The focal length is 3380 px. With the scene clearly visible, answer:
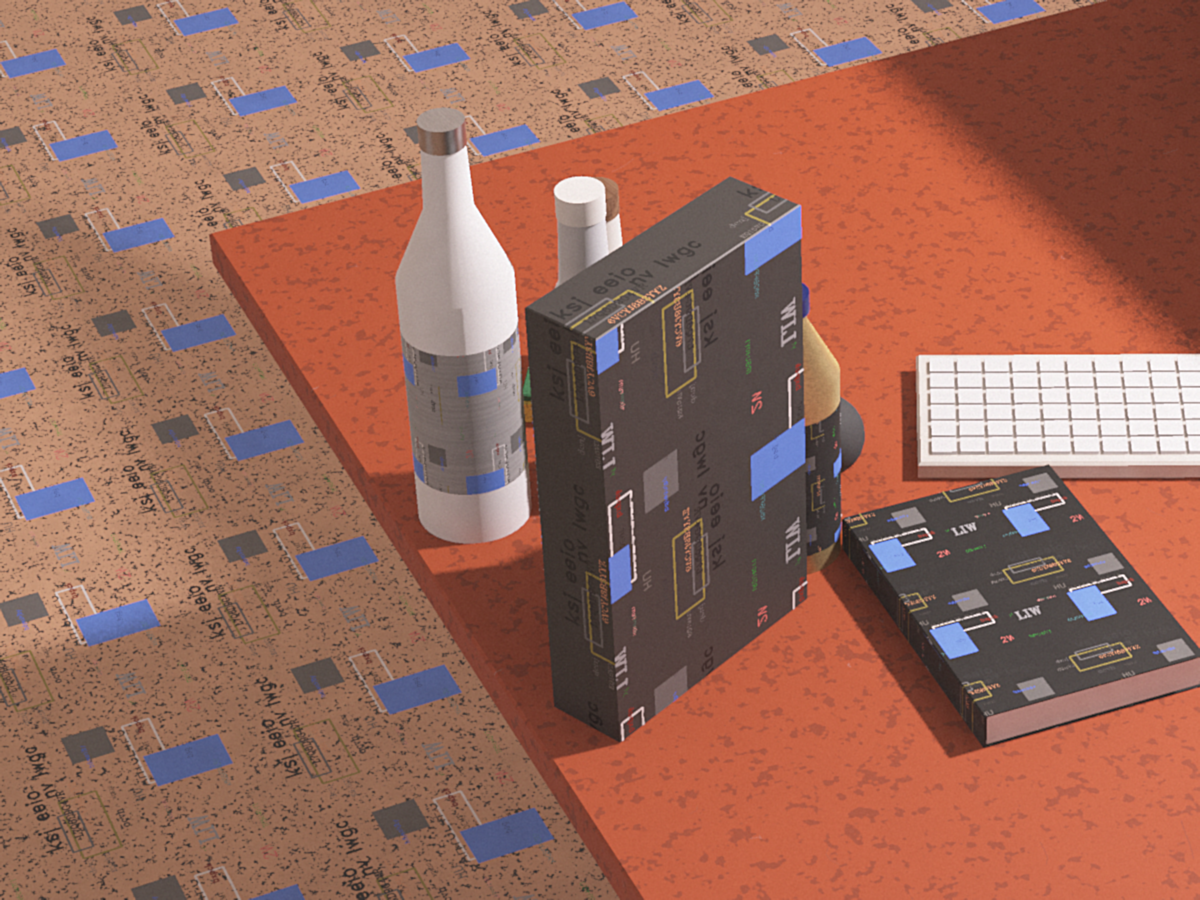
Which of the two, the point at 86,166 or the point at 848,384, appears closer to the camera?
the point at 848,384

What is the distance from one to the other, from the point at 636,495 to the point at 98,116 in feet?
7.711

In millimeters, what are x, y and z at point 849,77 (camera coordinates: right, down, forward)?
(200, -299, 2717)

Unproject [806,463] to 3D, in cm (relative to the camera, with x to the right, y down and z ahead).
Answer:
(13.1, 0.9, 214.2)

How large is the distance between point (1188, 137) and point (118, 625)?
126.9 cm

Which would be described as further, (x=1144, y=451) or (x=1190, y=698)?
(x=1144, y=451)

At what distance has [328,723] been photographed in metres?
3.228

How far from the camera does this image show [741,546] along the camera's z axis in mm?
2089

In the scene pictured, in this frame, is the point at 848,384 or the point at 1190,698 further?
the point at 848,384

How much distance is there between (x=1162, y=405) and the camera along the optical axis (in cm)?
229.9

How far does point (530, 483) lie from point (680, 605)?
0.259 metres

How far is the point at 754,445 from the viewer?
205.8cm

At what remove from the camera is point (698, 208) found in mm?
2001

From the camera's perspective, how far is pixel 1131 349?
2.385 m

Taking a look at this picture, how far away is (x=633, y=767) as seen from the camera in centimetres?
204.9

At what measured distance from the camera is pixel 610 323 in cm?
190.6

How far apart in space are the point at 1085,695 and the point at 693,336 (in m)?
0.335
